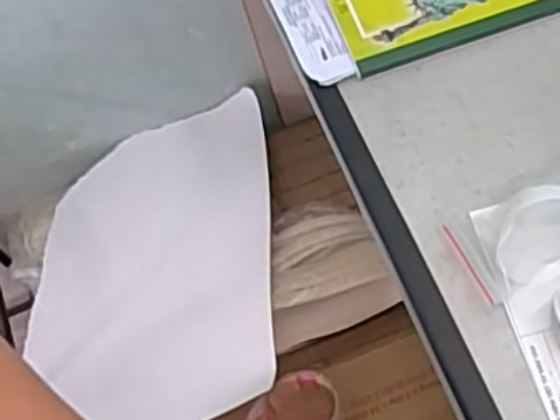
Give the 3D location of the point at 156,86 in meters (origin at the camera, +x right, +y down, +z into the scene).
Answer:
(-0.150, -0.155, 1.020)

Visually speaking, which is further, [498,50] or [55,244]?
[55,244]

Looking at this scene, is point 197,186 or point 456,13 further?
point 197,186

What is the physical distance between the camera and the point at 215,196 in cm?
101.9

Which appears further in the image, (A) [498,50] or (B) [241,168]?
(B) [241,168]

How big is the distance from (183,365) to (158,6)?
1.320 feet

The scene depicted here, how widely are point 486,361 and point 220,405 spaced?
371mm

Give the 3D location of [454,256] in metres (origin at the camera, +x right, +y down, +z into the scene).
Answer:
(0.123, 0.033, 0.543)

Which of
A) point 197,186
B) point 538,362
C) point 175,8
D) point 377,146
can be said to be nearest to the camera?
point 538,362

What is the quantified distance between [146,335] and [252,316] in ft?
0.402

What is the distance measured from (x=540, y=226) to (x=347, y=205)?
558mm

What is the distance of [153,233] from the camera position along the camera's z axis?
1.015m

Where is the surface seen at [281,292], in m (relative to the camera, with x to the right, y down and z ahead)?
(0.004, 0.091, 0.893)

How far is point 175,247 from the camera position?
99.3 centimetres

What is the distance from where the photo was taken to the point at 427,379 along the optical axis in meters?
0.879

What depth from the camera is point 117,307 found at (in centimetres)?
95.6

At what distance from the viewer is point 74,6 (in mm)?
893

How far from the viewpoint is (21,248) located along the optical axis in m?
1.009

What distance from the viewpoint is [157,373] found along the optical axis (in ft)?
2.844

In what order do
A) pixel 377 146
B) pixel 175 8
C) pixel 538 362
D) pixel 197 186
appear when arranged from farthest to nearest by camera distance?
pixel 197 186
pixel 175 8
pixel 377 146
pixel 538 362

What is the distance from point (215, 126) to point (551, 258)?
2.018ft

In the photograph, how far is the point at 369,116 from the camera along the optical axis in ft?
2.044

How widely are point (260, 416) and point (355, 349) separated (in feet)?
0.450
